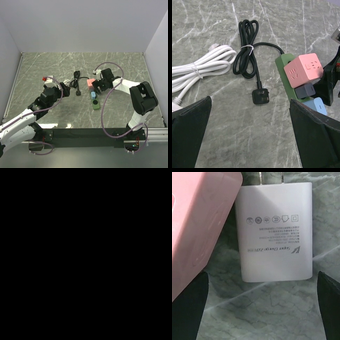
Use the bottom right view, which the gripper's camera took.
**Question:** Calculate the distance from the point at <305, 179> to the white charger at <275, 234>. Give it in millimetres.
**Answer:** approx 45 mm

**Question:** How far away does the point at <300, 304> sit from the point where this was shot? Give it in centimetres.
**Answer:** It's 16.2 cm away.

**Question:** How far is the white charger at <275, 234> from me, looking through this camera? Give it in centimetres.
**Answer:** 12.0 cm.

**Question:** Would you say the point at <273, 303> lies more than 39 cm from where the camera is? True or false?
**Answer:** false

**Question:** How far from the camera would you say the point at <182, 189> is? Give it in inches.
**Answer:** Estimated at 2.1 in.

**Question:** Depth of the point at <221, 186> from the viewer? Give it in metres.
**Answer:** It's roughly 0.076 m from the lens.

